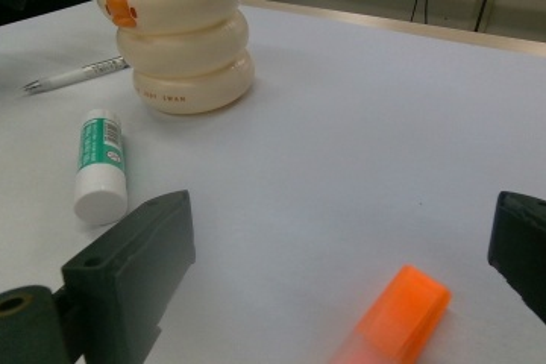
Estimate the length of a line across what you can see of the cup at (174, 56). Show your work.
Actual size ≈ 9.7 cm
Edge pixels: (122, 56), (251, 56)
Apparent size = 251 - 122 = 129 px
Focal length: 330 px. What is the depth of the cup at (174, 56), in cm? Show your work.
Distance from the camera = focal length · actual size / apparent size = 330 · 9.7 / 129 = 24.8 cm
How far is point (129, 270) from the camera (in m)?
0.061
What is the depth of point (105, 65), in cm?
34.0
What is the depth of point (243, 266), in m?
0.166
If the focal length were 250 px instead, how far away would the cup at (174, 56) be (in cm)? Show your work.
Distance from the camera = focal length · actual size / apparent size = 250 · 9.7 / 129 = 18.8 cm
